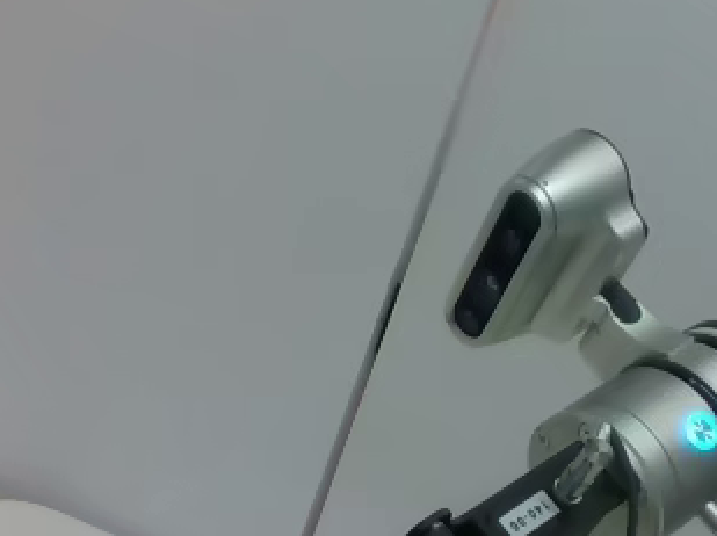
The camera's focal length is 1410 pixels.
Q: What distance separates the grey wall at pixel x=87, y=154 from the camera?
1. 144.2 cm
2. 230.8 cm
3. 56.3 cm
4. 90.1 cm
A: 4
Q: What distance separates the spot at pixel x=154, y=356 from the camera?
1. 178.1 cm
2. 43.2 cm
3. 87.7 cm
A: 3
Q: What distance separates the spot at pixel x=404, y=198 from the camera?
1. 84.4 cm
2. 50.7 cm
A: 1
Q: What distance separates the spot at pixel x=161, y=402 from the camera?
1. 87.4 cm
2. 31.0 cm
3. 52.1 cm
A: 1
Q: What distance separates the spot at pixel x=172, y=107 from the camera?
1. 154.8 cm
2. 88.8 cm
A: 2
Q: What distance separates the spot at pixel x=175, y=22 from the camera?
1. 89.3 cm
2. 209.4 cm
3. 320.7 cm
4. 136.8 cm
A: 1
